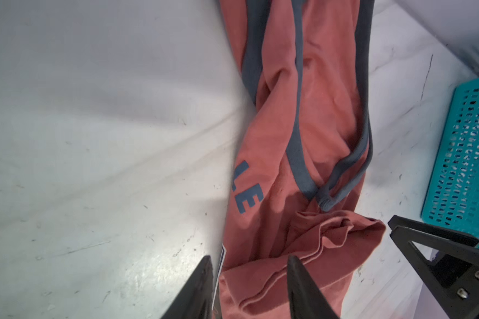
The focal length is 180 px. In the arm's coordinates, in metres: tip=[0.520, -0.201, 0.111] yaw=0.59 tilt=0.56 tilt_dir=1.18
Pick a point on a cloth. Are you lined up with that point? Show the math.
Cloth: pixel (299, 45)
Going straight down, the gripper lands at: (207, 206)
Gap right in the image ≈ 0.075 m
Gap up in the image ≈ 0.132 m
Image right, in the arm's axes = (cos(yaw), sin(yaw)) = (cos(0.59), sin(0.59)) = (0.831, 0.556)
Image up, in the arm's axes = (-sin(yaw), cos(yaw)) = (-0.556, 0.831)
Move = gap right × image right + gap up × image up = 0.075 × (0.831, 0.556) + 0.132 × (-0.556, 0.831) = (-0.011, 0.151) m
Goal = tip + move = (0.520, -0.201) + (-0.011, 0.151) = (0.509, -0.050) m
Distance to move = √((-0.011)² + 0.151²) = 0.151 m
Lined up (within 0.02 m)? 0.151 ≥ 0.02, so no
